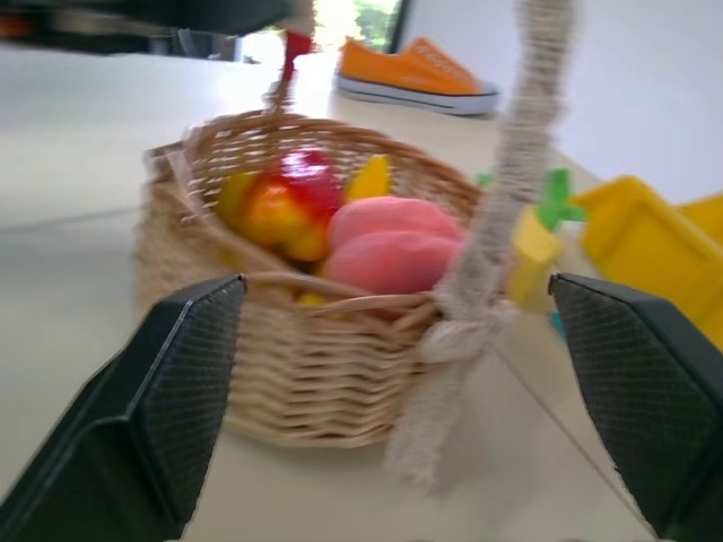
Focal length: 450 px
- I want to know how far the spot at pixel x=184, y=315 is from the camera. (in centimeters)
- 7.0 centimeters
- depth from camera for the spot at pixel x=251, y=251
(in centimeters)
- 16.1 centimeters
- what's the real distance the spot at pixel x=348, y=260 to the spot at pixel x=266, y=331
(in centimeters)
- 5.3 centimeters
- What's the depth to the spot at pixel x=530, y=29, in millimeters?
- 130 millimeters
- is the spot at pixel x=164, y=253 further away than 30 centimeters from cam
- no
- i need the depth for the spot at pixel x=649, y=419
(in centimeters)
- 6.9 centimeters
